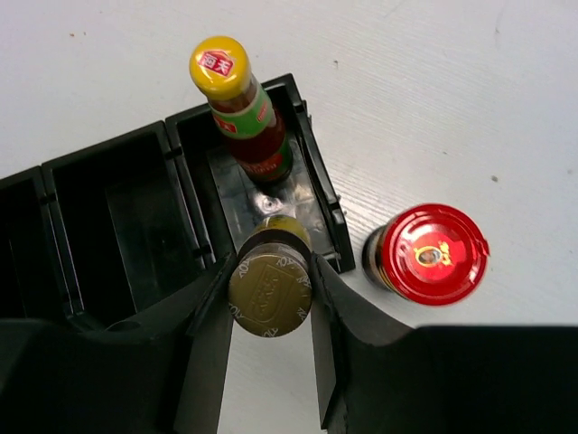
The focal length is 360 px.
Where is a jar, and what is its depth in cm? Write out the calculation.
Location: (428, 255)
Opposite edges: (406, 298), (447, 206)
Size in pixels = √((447 - 406)² + (298 - 206)²) = 101 px
Actual size ≈ 6.5 cm
Distance from the camera = focal length × actual size / size in pixels = 360 × 6.5 / 101 = 23.2 cm
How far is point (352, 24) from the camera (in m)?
0.390
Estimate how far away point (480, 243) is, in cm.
22.1
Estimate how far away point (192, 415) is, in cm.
7.9
